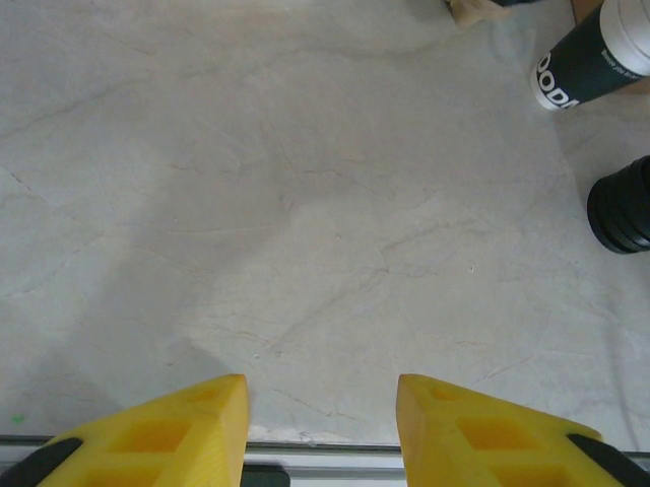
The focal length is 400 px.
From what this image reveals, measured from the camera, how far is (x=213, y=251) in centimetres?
32.8

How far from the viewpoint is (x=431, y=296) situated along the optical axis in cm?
37.1

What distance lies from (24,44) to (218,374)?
30.3 cm

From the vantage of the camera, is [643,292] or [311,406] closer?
[311,406]

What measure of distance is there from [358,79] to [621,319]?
0.375 metres

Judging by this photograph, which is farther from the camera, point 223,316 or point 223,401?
point 223,316

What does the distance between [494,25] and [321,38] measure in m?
0.201

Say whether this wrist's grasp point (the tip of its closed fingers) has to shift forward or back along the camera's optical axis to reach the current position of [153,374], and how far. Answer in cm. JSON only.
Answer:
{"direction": "forward", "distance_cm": 21.2}

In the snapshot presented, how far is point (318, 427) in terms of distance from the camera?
1.084 feet

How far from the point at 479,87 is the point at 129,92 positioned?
13.36 inches

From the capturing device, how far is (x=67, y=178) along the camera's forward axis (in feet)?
1.008

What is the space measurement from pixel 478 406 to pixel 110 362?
299 millimetres

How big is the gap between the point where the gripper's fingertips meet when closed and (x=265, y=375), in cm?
24.7

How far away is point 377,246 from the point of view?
36.4 cm

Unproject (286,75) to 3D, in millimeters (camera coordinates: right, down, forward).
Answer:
(-30, -155, 363)

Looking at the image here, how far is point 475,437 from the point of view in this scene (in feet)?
0.235

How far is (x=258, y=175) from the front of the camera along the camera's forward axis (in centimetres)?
34.5

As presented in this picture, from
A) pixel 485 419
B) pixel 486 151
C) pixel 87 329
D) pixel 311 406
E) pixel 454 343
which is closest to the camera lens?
pixel 485 419

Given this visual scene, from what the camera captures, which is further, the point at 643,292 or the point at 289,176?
the point at 643,292

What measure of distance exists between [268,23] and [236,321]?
27.0 cm

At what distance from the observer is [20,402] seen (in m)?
0.281

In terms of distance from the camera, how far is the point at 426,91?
39.8 centimetres

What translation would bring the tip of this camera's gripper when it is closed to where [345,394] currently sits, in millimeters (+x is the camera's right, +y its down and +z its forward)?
(22, 92, 247)

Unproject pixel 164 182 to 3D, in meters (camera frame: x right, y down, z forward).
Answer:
(-0.127, -0.051, 0.325)

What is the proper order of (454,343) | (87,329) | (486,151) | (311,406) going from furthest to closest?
(486,151), (454,343), (311,406), (87,329)

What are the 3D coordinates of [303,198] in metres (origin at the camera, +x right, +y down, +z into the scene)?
(-0.014, -0.041, 0.352)

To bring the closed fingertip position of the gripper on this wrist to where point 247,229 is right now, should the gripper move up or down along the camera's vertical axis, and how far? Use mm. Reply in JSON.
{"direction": "up", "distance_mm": 48}
